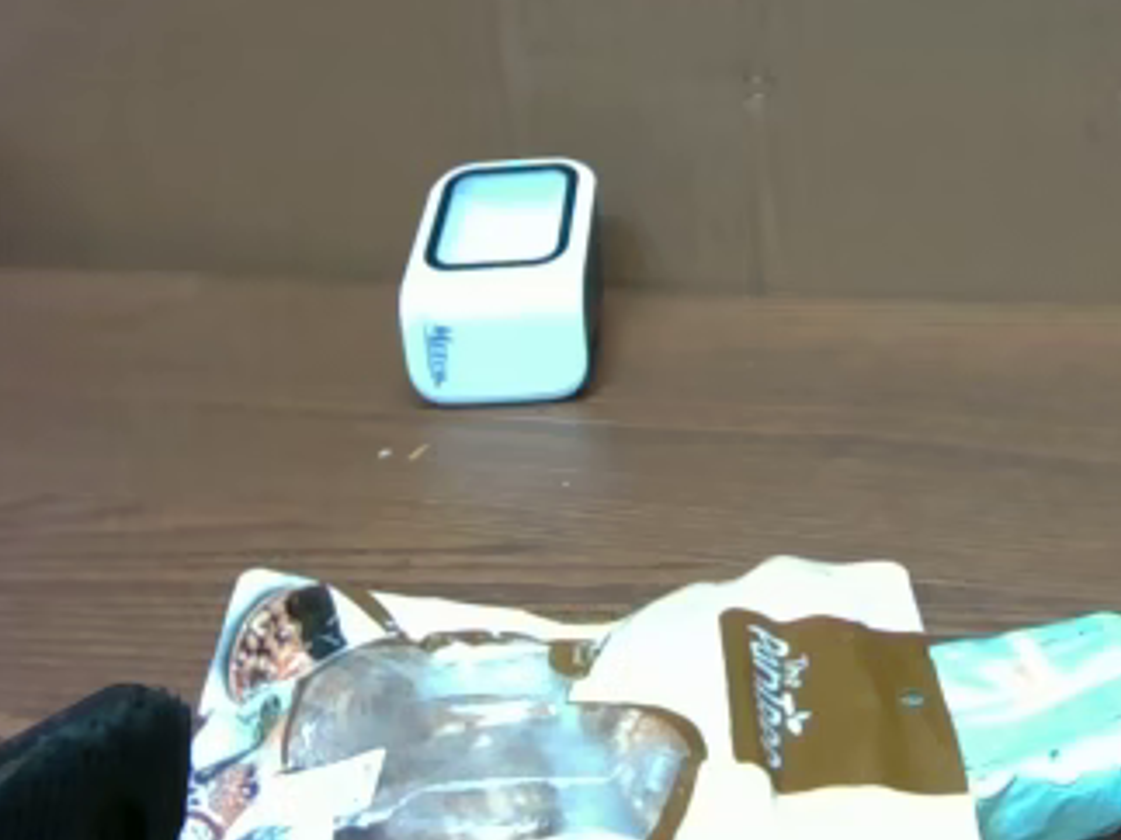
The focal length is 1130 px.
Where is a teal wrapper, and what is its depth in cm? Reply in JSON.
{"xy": [1063, 692], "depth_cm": 31.5}
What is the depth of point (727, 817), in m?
0.279
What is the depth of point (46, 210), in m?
0.796
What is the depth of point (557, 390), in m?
0.551
